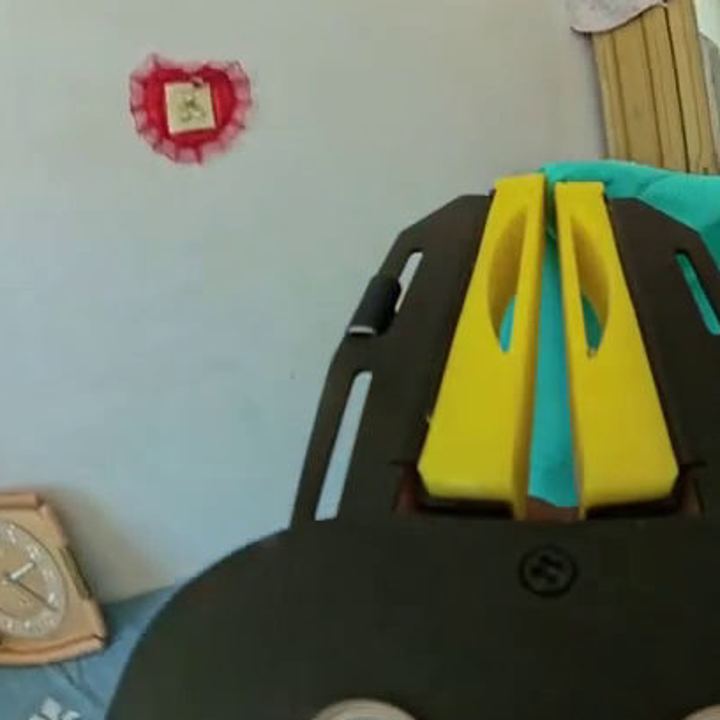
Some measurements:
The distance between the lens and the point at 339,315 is 4.5 feet.
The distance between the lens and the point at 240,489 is 4.6 feet.
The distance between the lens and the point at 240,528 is 4.7 feet.
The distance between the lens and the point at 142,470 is 4.2 feet.
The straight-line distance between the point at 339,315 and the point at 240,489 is 1.8 feet.
